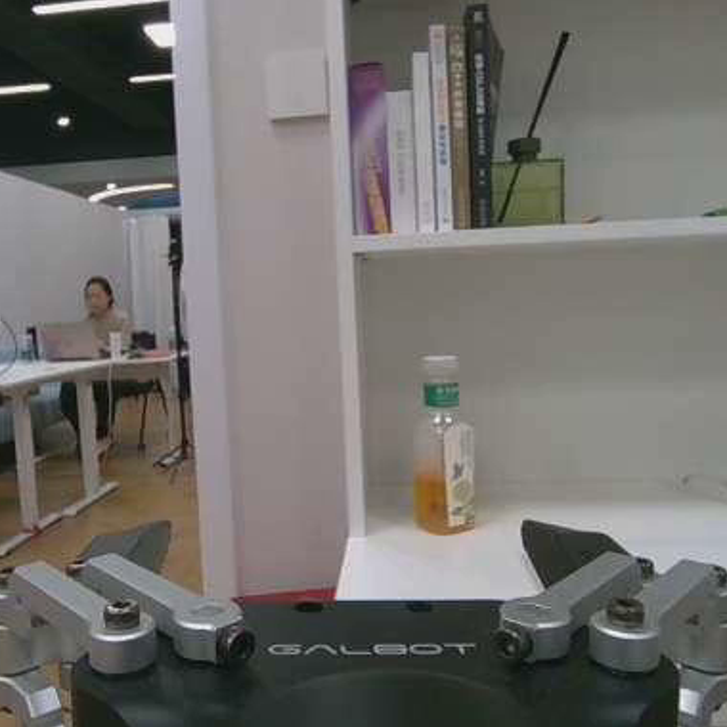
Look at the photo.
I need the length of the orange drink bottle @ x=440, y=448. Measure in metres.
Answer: 0.202
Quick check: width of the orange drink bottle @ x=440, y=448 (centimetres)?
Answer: 6.8
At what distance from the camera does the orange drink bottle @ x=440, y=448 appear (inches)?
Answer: 33.7
